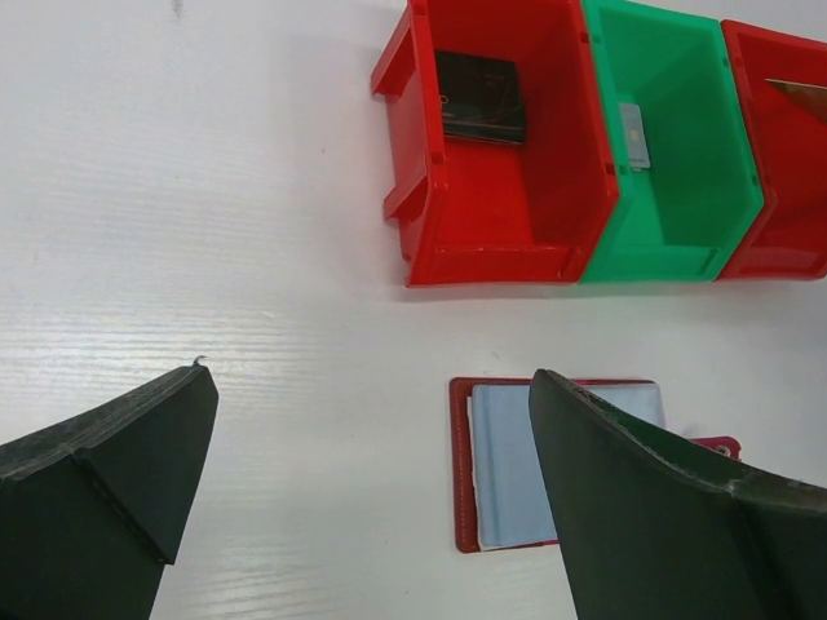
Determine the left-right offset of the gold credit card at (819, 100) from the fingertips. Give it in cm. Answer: Approximately 28.2 cm right.
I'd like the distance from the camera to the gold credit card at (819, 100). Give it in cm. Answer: 35.9 cm or so.
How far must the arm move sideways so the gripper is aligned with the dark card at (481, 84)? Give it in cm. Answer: Best guess: 6.6 cm right.
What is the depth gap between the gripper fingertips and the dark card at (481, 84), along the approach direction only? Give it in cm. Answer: Close to 28.6 cm.
